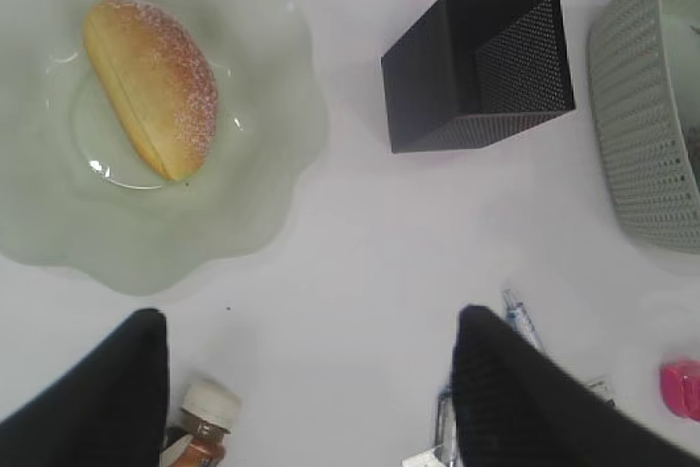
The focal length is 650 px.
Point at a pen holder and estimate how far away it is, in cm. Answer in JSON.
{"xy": [477, 73], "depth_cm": 46.6}
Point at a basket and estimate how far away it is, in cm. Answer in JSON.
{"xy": [649, 112], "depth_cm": 42.5}
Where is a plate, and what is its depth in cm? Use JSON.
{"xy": [24, 191], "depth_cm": 37.5}
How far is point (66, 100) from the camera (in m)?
0.413
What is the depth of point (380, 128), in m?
0.461
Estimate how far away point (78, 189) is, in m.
0.403
